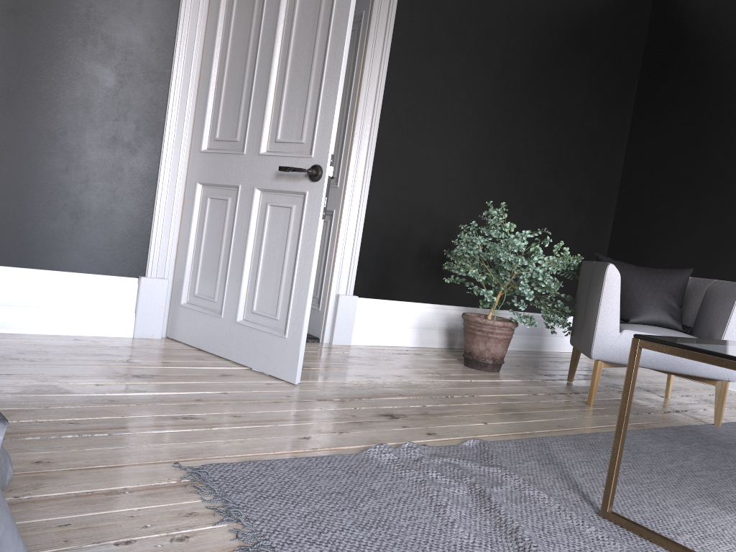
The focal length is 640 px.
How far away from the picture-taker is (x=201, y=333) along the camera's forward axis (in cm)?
343

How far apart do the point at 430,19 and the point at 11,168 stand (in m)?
2.83

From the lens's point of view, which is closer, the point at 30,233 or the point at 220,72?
the point at 30,233

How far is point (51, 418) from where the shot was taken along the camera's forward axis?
2.05m

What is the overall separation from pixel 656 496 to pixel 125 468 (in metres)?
1.72

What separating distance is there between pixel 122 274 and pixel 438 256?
7.43ft

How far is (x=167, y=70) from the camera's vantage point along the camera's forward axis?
3.43 m

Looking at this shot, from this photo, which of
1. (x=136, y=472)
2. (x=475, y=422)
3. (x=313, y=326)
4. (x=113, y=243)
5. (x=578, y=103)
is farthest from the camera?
(x=578, y=103)

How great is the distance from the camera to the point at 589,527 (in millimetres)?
1794

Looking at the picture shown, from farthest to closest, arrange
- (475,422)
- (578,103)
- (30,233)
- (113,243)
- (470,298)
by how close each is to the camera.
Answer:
(578,103)
(470,298)
(113,243)
(30,233)
(475,422)

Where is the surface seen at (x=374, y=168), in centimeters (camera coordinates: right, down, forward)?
(4, -81, 430)

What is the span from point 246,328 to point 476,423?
48.3 inches

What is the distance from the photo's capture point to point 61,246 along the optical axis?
3263 millimetres

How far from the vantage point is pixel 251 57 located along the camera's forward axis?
130 inches

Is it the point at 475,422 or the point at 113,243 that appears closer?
the point at 475,422

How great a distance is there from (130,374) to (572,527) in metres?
1.88

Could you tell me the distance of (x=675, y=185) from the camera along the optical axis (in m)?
5.47

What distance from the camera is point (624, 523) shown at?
1847 millimetres

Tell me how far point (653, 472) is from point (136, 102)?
9.90 ft

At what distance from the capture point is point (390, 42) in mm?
4202

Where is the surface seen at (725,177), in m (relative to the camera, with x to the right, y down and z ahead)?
(2.88, -0.89, 5.14)

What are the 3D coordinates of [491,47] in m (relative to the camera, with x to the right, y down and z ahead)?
(0.92, -1.80, 4.75)

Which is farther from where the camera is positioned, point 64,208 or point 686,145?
point 686,145
